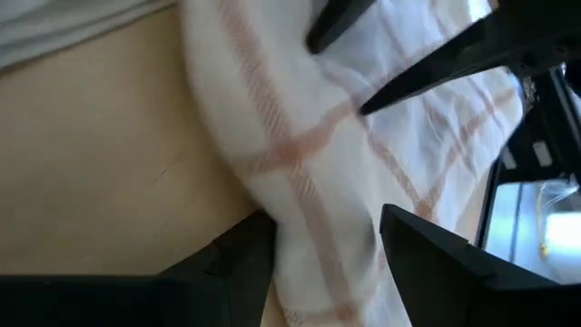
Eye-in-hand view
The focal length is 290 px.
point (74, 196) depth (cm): 7
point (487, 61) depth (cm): 11
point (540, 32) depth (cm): 10
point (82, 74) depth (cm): 8
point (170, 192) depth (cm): 9
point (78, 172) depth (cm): 7
